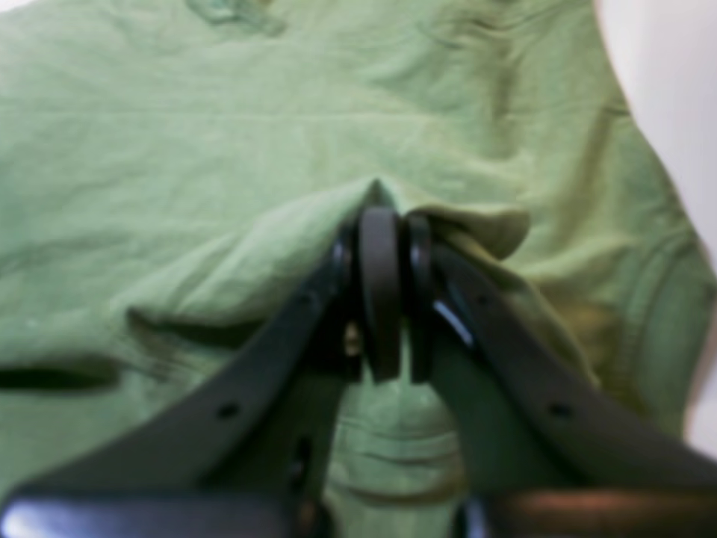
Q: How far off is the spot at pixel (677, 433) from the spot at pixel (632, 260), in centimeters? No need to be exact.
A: Looks like 7 centimeters.
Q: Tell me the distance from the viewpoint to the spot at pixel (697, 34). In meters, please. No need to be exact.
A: The depth is 0.19 meters.
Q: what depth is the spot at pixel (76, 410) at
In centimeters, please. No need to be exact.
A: The depth is 21 centimeters.
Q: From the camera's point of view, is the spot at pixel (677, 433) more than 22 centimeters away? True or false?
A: False.
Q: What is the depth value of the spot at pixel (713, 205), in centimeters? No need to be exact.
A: Maybe 17 centimeters.
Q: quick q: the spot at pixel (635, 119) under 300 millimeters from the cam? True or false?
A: True.
